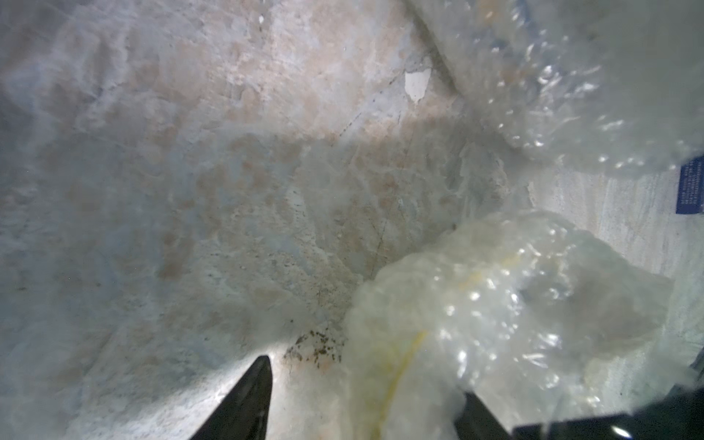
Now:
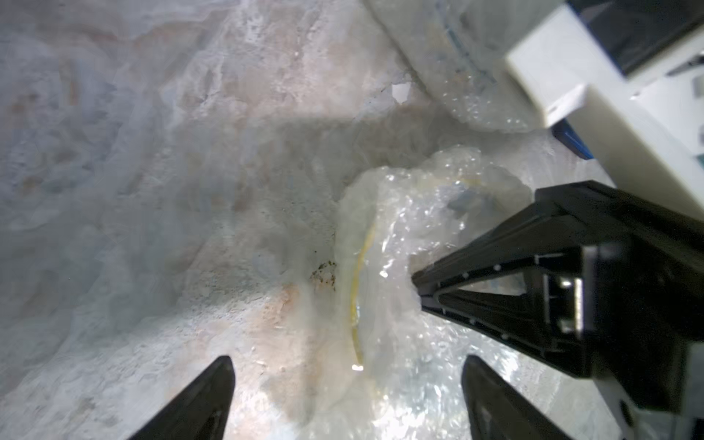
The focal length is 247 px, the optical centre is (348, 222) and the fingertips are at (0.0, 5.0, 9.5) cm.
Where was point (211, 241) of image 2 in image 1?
[123, 329]
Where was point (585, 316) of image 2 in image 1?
out of view
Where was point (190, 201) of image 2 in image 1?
[82, 271]
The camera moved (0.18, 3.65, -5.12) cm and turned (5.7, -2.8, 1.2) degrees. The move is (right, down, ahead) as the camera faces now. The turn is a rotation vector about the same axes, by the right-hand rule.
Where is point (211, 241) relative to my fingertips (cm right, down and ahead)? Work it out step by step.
Match in image 1: (123, 329)
Lens distortion: small
With the camera's turn undone = (123, 329) rotated by (-5.7, 2.8, -1.2) degrees = (136, 359)
Parallax in y = 359 - 241 = 118 px
Pixels from centre = 359 - 222 = 137 px
Depth = (focal length · move down - pixels from centre · move ahead) / parallax = (247 · 3.65 - 137 · (-5.12)) / 118 = (901.55 - (-701.44)) / 118 = 1602.99 / 118 = 13.6 cm
Right of the camera = (x - centre x) · depth / focal length = (211 - 348) · 13.6 / 247 = -7.5 cm
Down from the camera = (y - centre y) · depth / focal length = (241 - 222) · 13.6 / 247 = 1.0 cm
From the fingertips = (right, down, depth) - fingertips = (-7.5, 1.0, 13.6) - (0.0, 5.0, 9.5) = (-7.5, -4.0, 4.1) cm
Between the fingers? no
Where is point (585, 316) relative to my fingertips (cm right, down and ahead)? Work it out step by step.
Match in image 1: out of view, so can't triangulate
Depth ≈ 10.0 cm
Right of the camera ≈ 9.6 cm
Down from the camera ≈ 3.6 cm
From the fingertips = (right, down, depth) - fingertips = (9.6, 3.6, 10.0) - (0.0, 5.0, 9.5) = (9.6, -1.4, 0.5) cm
Between the fingers? no
